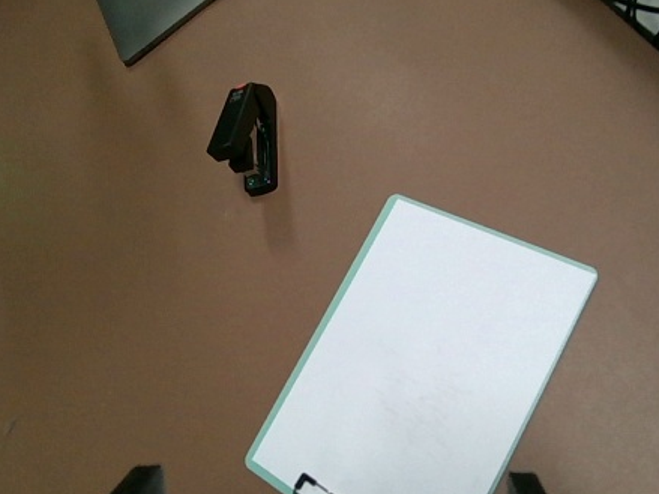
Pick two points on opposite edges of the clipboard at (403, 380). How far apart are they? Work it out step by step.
True size ~ 21.9 cm
Edges: (312, 336), (518, 437)
Size in the image = sqrt((518 - 312)**2 + (437 - 336)**2) = 229 px
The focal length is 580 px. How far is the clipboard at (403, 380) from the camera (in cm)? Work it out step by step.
Depth = focal length * true size / size in the image = 580 * 21.9 / 229 = 55.5 cm
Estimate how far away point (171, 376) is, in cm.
62.8
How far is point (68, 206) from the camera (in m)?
0.783
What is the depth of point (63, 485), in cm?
63.0
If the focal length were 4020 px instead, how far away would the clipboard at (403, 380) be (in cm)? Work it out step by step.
Depth = focal length * true size / size in the image = 4020 * 21.9 / 229 = 384.4 cm
